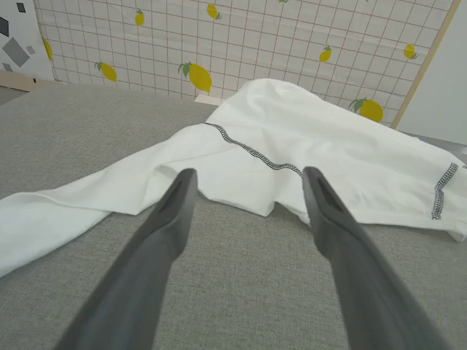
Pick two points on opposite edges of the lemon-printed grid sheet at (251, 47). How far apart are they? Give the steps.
Real size ≈ 124.7 cm
Edges: (50, 47), (430, 47)
Size in the image = 430 - 50 = 380 px
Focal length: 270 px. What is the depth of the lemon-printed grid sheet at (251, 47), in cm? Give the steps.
Depth = focal length × real size / size in the image = 270 × 124.7 / 380 = 88.6 cm
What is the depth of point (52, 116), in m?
0.35
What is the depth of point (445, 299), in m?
0.20
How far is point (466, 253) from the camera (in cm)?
24.1
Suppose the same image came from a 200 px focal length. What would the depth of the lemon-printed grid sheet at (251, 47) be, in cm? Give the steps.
Depth = focal length × real size / size in the image = 200 × 124.7 / 380 = 65.6 cm
